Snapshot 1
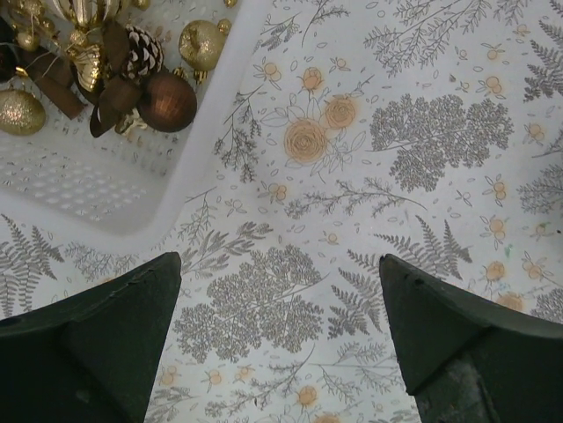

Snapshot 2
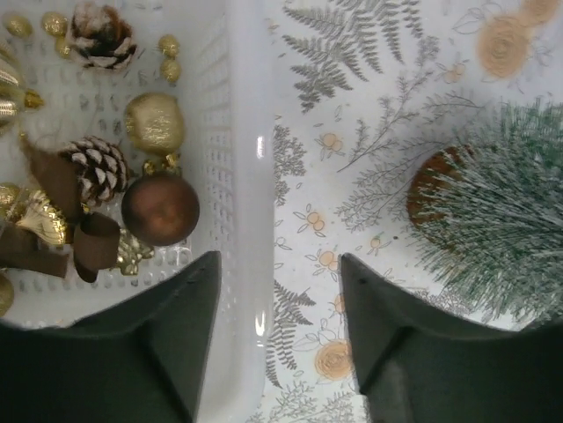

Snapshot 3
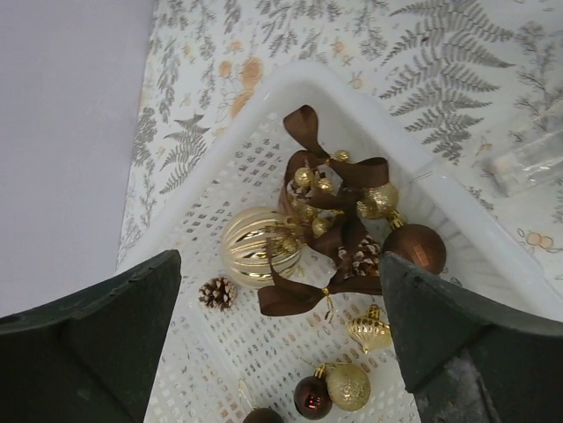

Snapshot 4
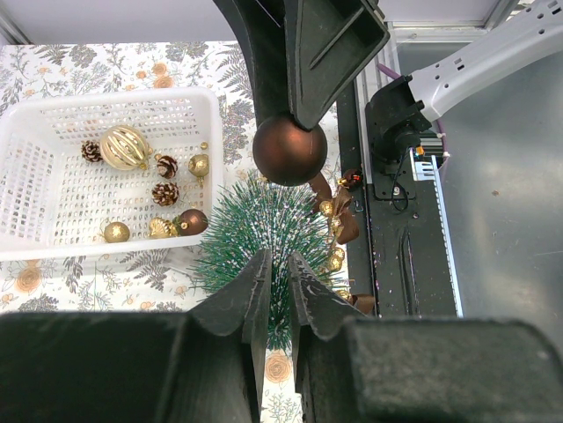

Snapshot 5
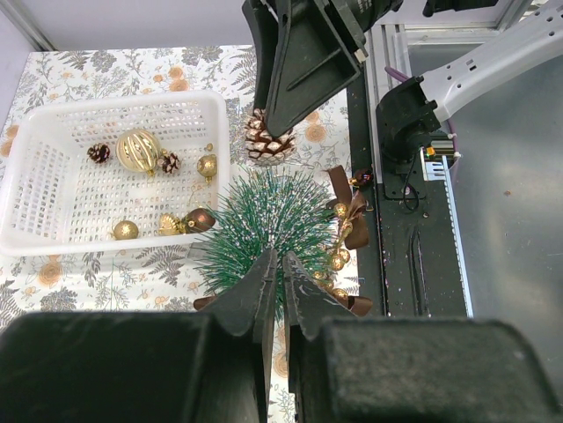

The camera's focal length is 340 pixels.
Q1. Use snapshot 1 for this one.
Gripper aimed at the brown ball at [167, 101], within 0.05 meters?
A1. No

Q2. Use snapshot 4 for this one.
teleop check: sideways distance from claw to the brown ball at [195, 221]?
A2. It's 0.136 meters left.

